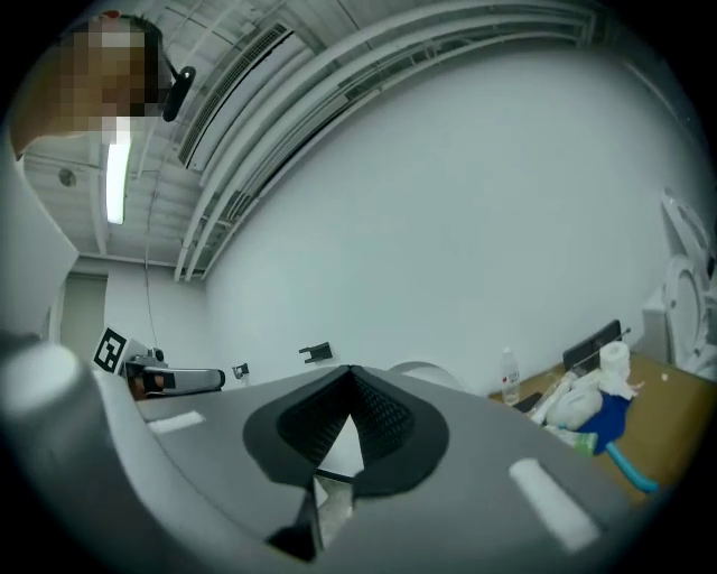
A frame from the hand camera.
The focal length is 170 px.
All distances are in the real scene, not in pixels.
Next, the distance between pixel (x=422, y=350) and pixel (x=393, y=286). Use a full sentence.
The estimated distance from pixel (x=393, y=286) to pixel (x=422, y=350) is 31.9 cm.
Next, the distance between pixel (x=374, y=234) and pixel (x=397, y=302). Use a full sentence.
The estimated distance from pixel (x=397, y=302) to pixel (x=374, y=234) is 35.7 cm.
Next, the distance between pixel (x=303, y=336) and pixel (x=230, y=327). Use a full sentence.
The estimated distance from pixel (x=230, y=327) to pixel (x=303, y=336) is 126.5 cm.
Work out how far pixel (x=303, y=336) is from the camera's viewpoint. Use a full sentence.
Measured from the camera, pixel (x=303, y=336) is 105.6 cm away.
How far away does pixel (x=422, y=350) sit from the point where this was shot? Use a full sentence.
The distance from the camera to pixel (x=422, y=350) comes out to 69.3 cm.
Estimate depth: pixel (x=471, y=278). Use a full sentence.
From where the picture was taken, pixel (x=471, y=278) is about 61.0 cm away.
Work out which of pixel (x=230, y=327) and pixel (x=374, y=234) is closer to the camera. Use a full sentence.
Between pixel (x=230, y=327) and pixel (x=374, y=234), the one closer to the camera is pixel (x=374, y=234).
